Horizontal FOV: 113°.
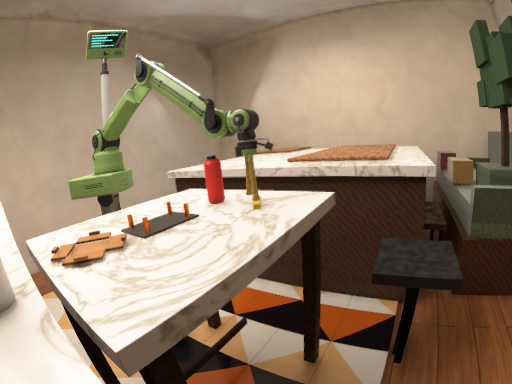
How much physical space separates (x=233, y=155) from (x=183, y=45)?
7.496 feet

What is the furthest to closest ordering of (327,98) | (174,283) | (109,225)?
(327,98), (109,225), (174,283)

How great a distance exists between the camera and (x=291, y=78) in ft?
12.85

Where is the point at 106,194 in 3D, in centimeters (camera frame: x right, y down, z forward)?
(-73.6, 1.2, 113.5)

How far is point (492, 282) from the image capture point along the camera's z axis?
1.16 meters

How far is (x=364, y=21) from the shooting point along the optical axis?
120.35 inches

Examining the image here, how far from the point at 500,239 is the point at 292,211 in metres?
1.51

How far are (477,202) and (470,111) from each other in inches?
94.25

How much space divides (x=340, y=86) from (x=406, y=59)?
1.10 metres

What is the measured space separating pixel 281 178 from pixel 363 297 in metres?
0.99

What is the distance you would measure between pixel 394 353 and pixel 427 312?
51.5 cm

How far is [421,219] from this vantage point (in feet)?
4.19

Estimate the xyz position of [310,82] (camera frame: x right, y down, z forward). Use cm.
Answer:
(85.5, -171.7, 377.0)

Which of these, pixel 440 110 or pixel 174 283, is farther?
pixel 440 110

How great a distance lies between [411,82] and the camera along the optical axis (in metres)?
2.96

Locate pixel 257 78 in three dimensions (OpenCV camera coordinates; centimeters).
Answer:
(2.6, -197.9, 423.8)

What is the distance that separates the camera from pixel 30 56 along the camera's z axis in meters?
1.94

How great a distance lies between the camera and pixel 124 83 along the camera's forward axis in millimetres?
3162

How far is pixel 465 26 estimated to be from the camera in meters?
2.26

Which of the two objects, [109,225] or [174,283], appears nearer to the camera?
[174,283]

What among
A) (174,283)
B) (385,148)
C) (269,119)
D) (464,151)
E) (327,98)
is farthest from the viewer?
(269,119)

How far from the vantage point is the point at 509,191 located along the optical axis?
105.6 centimetres

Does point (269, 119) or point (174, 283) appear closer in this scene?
point (174, 283)
